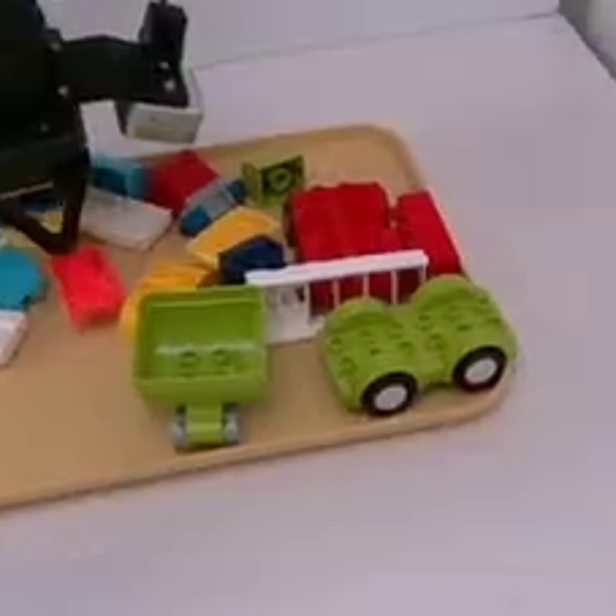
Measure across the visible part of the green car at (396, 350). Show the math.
Physical size ≈ 9.1 cm
Edges: (329, 368), (502, 322)
Size in the image = √((502 - 329)² + (368 - 322)²) = 179 px
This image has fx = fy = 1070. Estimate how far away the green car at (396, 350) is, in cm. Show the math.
Depth = focal length × physical size / size in the image = 1070 × 9.1 / 179 = 54.4 cm
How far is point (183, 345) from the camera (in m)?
0.54
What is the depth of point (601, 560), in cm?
47.7
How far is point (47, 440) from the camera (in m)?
0.53
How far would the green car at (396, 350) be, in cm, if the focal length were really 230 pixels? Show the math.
Depth = focal length × physical size / size in the image = 230 × 9.1 / 179 = 11.7 cm
